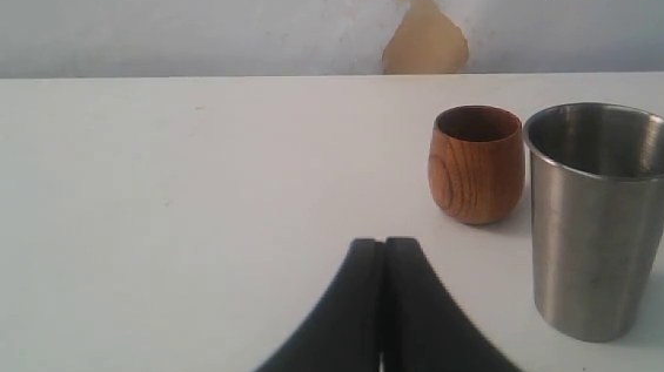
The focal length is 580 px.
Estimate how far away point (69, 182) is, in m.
0.518
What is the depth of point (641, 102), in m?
0.633
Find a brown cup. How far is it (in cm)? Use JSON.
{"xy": [476, 159], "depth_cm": 40.4}
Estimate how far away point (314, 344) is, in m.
0.077
